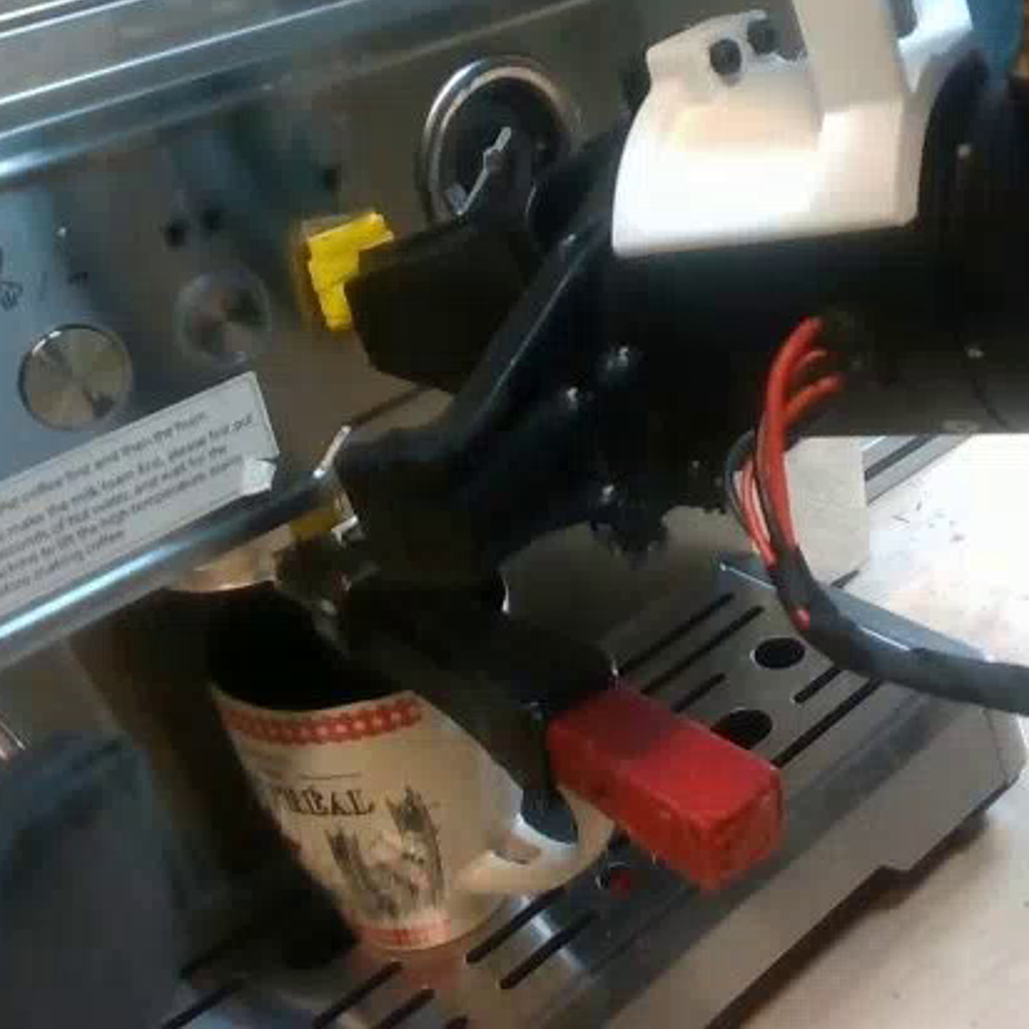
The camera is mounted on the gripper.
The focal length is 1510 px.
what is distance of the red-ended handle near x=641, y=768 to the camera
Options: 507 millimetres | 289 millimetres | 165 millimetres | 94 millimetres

289 millimetres

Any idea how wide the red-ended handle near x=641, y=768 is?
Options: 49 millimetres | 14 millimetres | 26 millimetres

26 millimetres

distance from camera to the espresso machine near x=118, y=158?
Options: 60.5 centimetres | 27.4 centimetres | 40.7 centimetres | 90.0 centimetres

27.4 centimetres

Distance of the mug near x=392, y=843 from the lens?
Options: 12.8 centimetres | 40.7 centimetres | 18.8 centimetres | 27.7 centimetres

40.7 centimetres

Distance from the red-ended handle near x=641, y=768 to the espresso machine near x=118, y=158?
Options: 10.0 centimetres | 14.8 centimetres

14.8 centimetres

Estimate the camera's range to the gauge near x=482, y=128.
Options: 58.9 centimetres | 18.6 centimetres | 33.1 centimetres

33.1 centimetres

